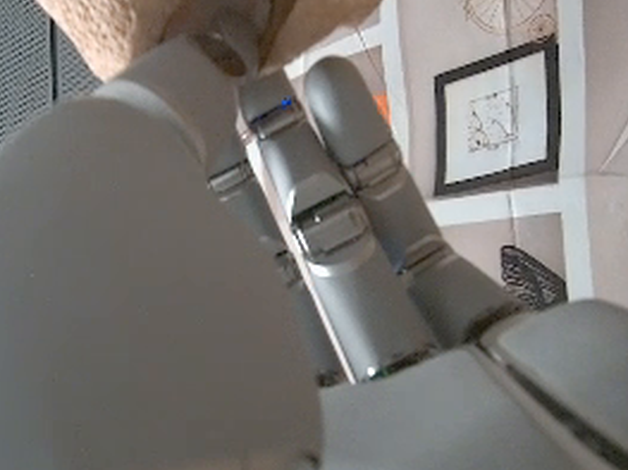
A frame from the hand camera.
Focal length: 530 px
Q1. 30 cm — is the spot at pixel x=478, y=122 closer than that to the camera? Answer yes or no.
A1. No.

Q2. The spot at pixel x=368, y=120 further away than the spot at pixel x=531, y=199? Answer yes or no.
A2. No.

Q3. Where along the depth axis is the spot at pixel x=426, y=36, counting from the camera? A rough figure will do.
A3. ~50 cm.

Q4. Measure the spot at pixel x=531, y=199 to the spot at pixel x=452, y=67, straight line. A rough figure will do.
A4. ~13 cm.

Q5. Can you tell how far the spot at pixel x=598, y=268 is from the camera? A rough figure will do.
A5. ~44 cm.

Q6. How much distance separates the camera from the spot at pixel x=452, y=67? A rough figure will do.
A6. ~50 cm.

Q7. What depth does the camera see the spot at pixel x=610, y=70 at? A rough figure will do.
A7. ~44 cm.

